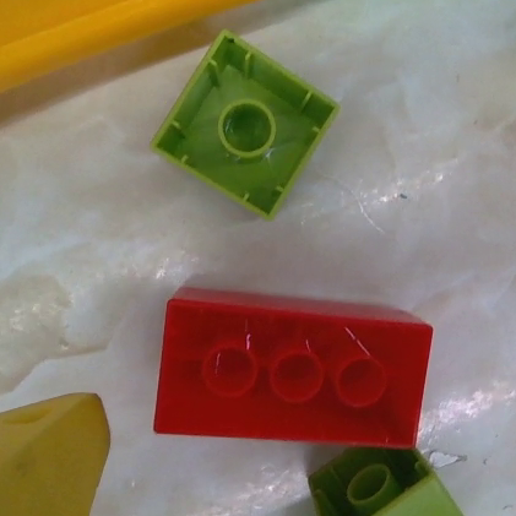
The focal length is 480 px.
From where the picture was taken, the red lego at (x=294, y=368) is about 11.7 cm away.
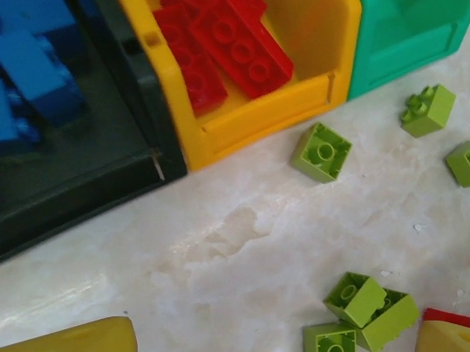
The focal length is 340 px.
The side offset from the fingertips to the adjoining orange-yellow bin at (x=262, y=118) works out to 0.9 cm left.
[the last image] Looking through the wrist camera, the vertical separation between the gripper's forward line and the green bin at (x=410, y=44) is 7.3 cm up.
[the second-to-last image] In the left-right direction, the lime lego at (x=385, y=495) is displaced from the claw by 1.6 cm right.
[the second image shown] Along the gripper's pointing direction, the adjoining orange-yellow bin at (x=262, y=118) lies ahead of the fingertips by 14.7 cm.
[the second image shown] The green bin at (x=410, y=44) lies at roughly 24.6 cm from the camera.
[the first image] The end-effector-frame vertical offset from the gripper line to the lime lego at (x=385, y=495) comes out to 3.4 cm down.
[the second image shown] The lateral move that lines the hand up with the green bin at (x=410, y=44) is 9.7 cm right.
